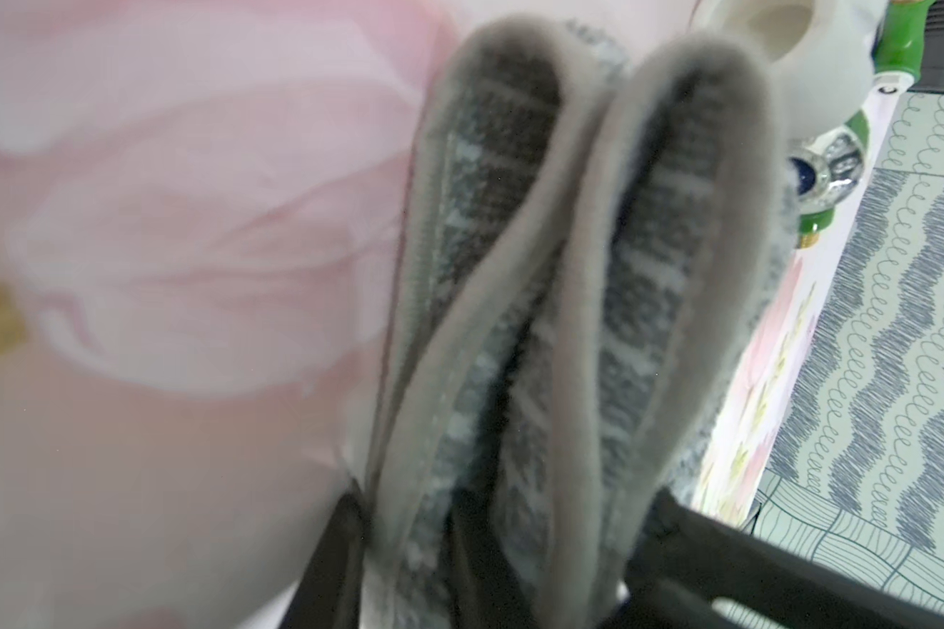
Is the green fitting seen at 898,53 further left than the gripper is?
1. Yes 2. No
2
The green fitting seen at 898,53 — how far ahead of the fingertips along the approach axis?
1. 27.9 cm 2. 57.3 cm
1
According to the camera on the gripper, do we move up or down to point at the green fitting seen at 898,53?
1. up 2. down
1
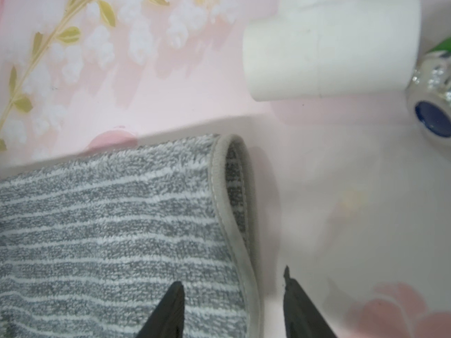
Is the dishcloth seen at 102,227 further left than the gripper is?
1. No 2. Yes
2
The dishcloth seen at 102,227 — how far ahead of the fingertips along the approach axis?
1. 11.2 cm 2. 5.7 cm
2
